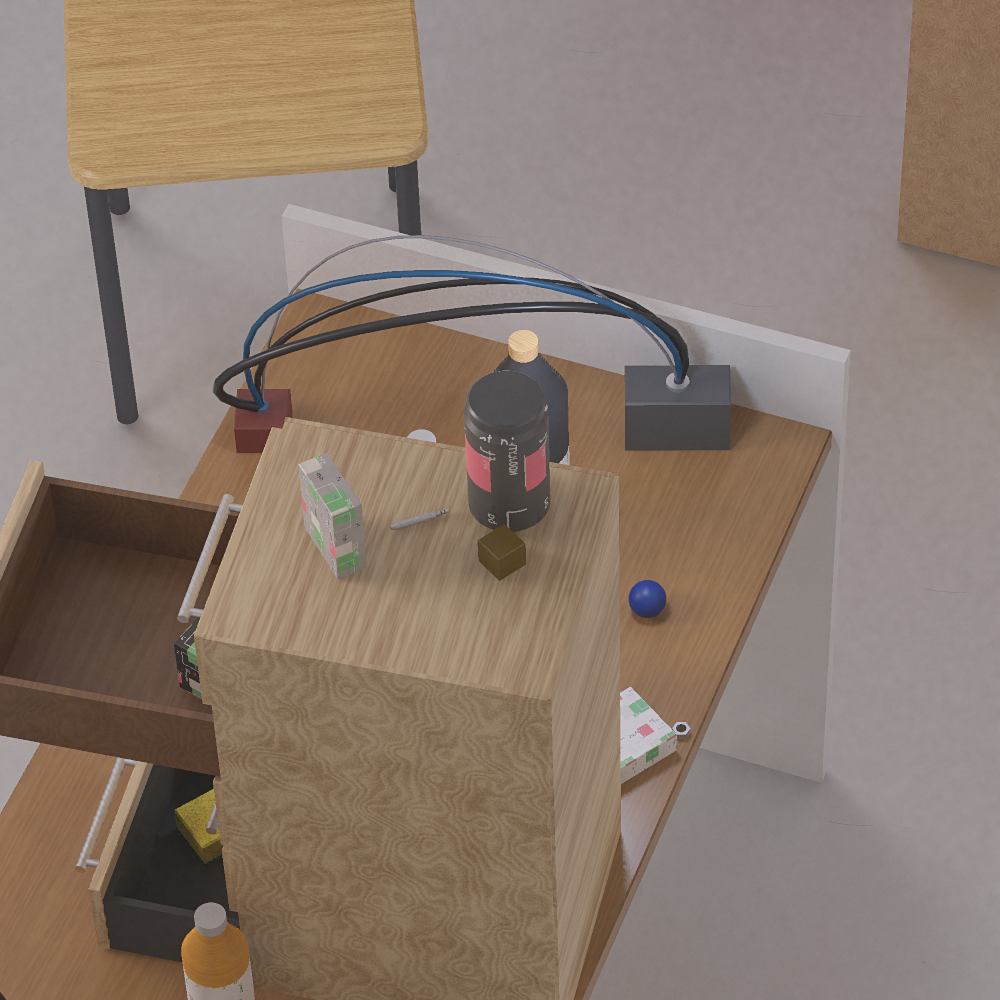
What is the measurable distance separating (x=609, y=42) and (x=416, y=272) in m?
1.618

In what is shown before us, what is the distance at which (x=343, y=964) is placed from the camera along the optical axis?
403.0 centimetres

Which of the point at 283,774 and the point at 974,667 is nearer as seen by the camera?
the point at 283,774

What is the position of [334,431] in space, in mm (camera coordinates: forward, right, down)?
(3841, -151, -63)

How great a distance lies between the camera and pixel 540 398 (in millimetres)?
3668

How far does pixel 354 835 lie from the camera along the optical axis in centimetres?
386.0

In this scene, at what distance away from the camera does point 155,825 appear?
4.189 metres

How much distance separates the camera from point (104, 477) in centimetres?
537.6

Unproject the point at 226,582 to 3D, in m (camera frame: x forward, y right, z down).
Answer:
(3.729, -0.243, 0.073)

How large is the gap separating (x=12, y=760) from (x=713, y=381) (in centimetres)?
110.1

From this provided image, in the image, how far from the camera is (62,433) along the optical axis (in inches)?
213.66

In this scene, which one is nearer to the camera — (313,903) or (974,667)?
(313,903)

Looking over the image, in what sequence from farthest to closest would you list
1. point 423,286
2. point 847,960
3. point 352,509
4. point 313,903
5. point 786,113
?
1. point 786,113
2. point 847,960
3. point 423,286
4. point 313,903
5. point 352,509

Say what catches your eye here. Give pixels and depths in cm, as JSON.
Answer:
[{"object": "jar", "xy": [507, 451], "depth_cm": 366.7}, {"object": "bottle", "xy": [216, 958], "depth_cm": 395.1}]

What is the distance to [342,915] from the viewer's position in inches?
156.15

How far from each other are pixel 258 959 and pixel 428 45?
2121 mm

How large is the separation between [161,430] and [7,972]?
4.655 ft

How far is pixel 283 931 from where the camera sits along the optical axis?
4012 millimetres
